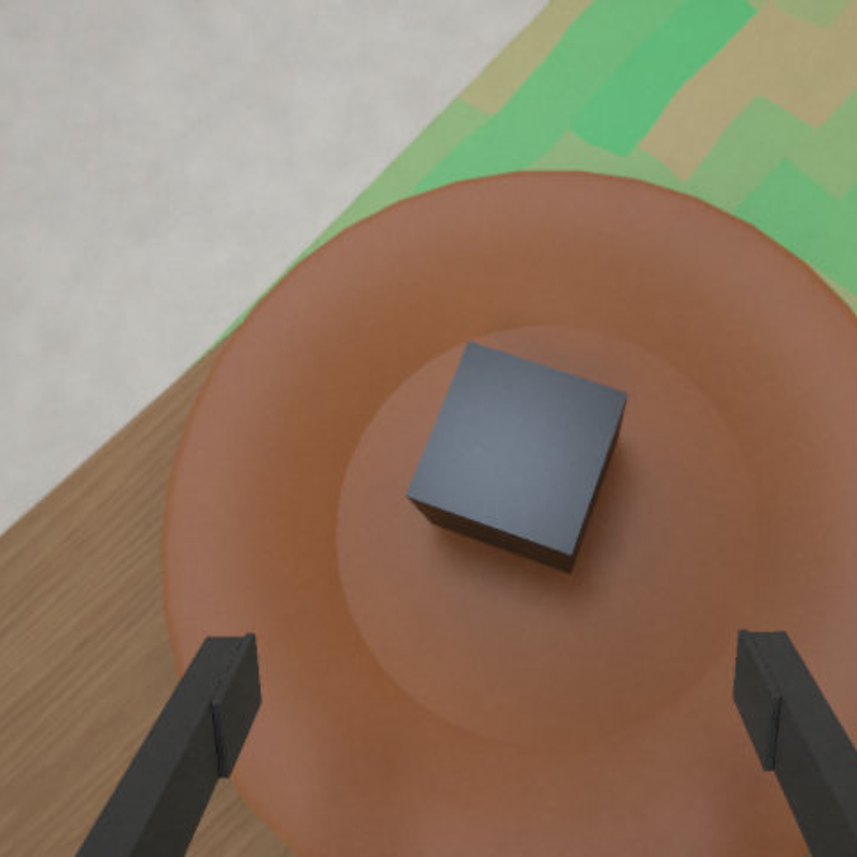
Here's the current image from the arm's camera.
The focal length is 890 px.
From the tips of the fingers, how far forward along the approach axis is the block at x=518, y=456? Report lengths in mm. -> 64mm
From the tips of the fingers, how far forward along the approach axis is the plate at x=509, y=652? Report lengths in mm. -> 76mm
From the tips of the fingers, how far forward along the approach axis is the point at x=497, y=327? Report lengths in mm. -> 130mm
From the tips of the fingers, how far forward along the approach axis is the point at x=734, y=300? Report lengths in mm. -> 120mm
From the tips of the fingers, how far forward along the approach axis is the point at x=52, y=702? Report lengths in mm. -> 81mm
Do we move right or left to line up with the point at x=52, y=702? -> Left
